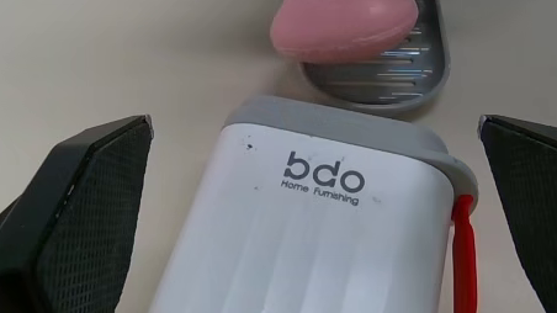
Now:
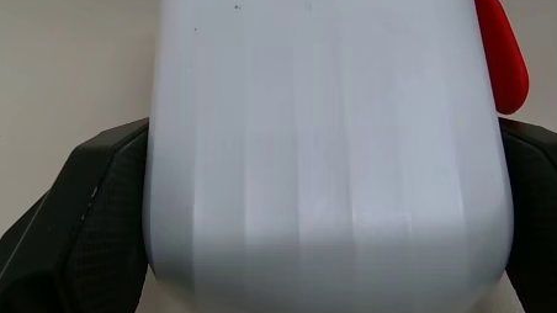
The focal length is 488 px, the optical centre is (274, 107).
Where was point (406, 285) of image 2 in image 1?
out of view
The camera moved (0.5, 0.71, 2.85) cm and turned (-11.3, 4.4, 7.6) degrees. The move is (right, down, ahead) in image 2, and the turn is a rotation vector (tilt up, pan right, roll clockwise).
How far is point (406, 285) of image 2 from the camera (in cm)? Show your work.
In image 1: out of view, so can't triangulate
Depth by eye: about 6.6 cm
